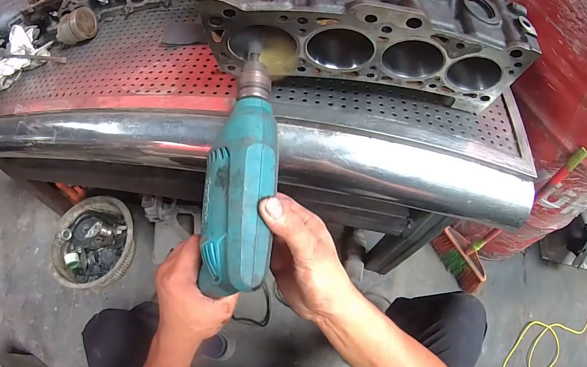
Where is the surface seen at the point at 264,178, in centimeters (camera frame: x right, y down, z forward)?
(-2.3, -0.4, 26.3)

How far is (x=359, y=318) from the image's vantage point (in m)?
0.284

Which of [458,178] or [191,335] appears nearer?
[191,335]

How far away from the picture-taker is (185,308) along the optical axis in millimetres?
277

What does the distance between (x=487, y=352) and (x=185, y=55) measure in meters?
1.114

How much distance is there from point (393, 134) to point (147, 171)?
19.23 inches

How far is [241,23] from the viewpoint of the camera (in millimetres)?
287

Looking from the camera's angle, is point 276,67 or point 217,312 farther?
point 276,67

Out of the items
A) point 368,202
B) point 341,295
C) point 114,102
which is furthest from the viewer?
point 368,202

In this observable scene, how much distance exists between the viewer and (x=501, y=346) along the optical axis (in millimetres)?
806

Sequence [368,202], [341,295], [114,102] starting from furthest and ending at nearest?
1. [368,202]
2. [114,102]
3. [341,295]

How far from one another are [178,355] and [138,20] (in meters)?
0.590

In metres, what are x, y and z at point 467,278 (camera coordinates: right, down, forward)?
(0.555, 0.265, 0.883)

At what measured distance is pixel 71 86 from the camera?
42.5 cm

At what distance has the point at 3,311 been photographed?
75.2 cm

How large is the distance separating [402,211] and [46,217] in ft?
3.921

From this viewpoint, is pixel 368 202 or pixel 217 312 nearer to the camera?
pixel 217 312

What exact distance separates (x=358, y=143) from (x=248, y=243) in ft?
0.643

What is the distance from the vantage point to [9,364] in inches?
21.19

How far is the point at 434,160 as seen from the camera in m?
0.370

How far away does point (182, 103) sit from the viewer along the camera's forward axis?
383 mm

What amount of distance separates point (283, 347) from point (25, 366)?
797mm

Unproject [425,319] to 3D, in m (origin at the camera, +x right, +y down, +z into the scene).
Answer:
(0.231, 0.213, 0.481)
